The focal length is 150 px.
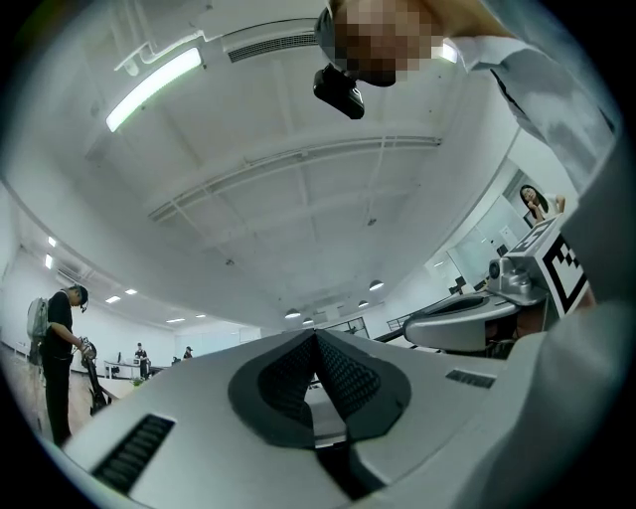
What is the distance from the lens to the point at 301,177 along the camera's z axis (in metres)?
2.401

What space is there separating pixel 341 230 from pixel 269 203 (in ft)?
6.199

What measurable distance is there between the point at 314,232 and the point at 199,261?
2.753 m

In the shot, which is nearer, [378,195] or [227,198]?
[227,198]

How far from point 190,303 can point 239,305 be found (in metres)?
1.646

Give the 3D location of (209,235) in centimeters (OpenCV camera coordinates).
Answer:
(-229.0, -39.4, 272.6)

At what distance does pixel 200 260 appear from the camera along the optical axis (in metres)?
2.841

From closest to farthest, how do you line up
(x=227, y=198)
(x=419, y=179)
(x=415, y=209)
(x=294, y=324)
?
(x=227, y=198), (x=419, y=179), (x=415, y=209), (x=294, y=324)

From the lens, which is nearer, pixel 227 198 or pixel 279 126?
pixel 279 126

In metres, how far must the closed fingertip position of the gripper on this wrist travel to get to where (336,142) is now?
2.365

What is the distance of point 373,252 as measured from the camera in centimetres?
496.0

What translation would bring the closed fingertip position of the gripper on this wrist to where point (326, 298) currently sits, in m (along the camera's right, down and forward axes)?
(0.358, 1.996, 6.535)

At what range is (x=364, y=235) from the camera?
4136mm

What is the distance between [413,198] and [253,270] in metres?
4.816

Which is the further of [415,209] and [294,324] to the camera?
[294,324]

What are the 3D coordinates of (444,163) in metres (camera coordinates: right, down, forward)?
(2.526, -1.811, 2.190)

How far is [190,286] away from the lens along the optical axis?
2514 mm

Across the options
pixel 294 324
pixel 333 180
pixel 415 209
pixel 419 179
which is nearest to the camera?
pixel 333 180

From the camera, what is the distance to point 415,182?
3.023m

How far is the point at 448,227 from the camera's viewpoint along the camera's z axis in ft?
8.993

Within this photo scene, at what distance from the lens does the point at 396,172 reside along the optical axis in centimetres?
270.3

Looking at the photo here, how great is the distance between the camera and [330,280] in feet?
18.956

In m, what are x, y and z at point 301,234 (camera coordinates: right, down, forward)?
(-0.398, -0.469, 3.511)

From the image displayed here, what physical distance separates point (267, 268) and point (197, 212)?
2431 mm

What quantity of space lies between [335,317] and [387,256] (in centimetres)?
364.4

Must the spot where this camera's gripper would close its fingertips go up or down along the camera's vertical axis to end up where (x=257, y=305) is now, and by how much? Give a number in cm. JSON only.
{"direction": "down", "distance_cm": 174.9}

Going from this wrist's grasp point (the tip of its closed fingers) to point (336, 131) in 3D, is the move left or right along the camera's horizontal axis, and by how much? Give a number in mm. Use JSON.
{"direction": "right", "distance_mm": 239}
